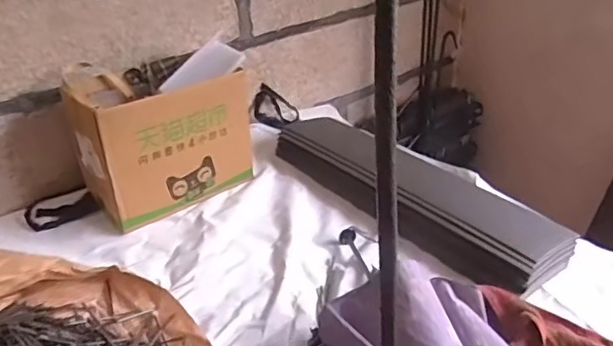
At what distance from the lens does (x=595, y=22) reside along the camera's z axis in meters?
1.496

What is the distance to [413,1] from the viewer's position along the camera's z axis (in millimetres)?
1451

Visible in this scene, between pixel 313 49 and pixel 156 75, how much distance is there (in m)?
0.463

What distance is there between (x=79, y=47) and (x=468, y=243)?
0.771 metres

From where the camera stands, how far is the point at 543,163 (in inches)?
69.96

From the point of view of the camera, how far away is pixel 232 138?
103.9cm

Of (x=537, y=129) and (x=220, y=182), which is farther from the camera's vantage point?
(x=537, y=129)

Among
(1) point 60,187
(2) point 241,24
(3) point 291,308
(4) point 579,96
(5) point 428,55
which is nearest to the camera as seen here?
(3) point 291,308

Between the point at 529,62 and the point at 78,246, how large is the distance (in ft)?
4.715

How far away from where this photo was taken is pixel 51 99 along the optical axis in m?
0.999

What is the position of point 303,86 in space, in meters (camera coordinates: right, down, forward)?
(-0.007, -0.219, 1.380)

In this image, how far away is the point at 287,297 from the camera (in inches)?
32.38

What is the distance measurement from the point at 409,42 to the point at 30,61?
98.5 centimetres

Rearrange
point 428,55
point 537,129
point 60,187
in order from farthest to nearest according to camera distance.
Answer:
1. point 537,129
2. point 428,55
3. point 60,187

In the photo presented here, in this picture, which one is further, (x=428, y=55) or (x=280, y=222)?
(x=428, y=55)

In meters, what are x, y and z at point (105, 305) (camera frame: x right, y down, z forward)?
(-0.302, 0.198, 0.815)

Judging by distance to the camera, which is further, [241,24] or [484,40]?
[484,40]

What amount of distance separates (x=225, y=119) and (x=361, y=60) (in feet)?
2.046

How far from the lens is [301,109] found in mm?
1350

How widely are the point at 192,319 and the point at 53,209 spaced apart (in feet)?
1.338

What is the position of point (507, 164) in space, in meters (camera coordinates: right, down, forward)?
(0.704, -0.028, 1.903)

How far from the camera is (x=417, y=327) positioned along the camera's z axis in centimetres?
63.3

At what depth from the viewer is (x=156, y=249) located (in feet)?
3.066
